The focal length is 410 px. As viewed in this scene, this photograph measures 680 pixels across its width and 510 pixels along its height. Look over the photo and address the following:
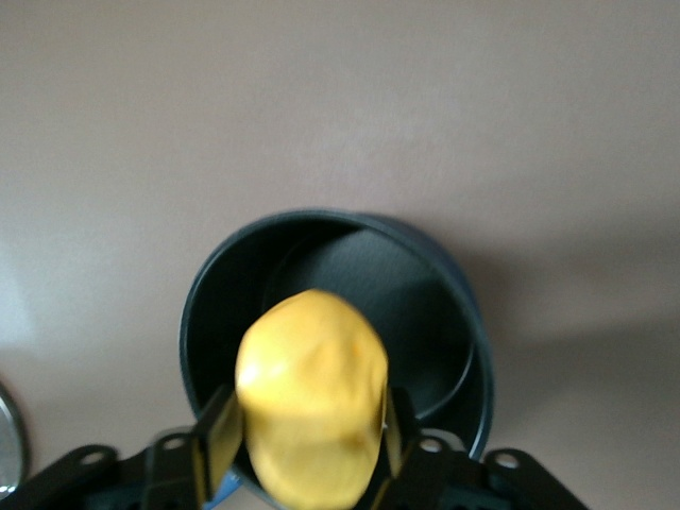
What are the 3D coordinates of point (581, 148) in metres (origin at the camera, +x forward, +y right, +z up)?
(0.230, 0.135, 0.061)

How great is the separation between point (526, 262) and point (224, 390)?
0.189 m

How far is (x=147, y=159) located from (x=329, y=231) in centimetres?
17.0

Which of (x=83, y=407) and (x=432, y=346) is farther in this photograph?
(x=83, y=407)

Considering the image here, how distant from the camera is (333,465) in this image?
0.138 metres

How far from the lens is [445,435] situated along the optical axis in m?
0.127

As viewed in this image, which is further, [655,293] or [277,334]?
[655,293]

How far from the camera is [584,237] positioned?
23.6 cm

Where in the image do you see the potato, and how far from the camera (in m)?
[312,395], 0.136 m

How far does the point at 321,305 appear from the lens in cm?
15.2

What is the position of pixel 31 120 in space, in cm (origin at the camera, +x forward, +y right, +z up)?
(36.7, -28.0, 12.3)

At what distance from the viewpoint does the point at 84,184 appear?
0.355 meters

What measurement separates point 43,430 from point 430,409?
395mm

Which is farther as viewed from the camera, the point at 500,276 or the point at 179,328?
the point at 179,328

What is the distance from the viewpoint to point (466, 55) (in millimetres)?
243

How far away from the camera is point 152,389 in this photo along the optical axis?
0.359 metres

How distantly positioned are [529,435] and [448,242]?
134 millimetres

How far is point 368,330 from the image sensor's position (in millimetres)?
153
